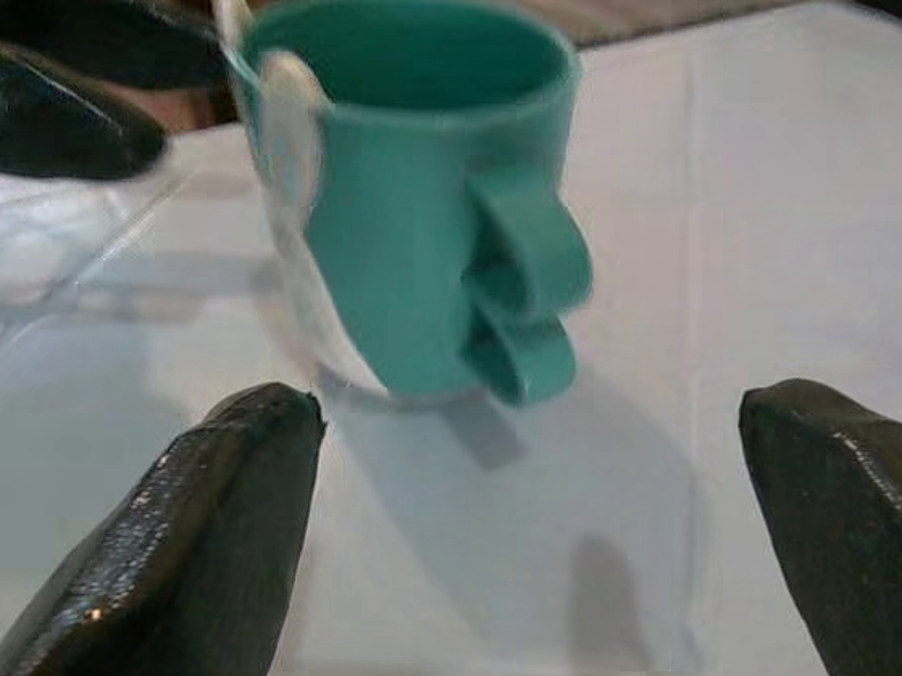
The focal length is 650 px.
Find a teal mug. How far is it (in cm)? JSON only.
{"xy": [407, 121], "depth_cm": 12.1}
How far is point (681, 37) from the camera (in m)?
0.458
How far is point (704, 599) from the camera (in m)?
0.170
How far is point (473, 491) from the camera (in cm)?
18.8
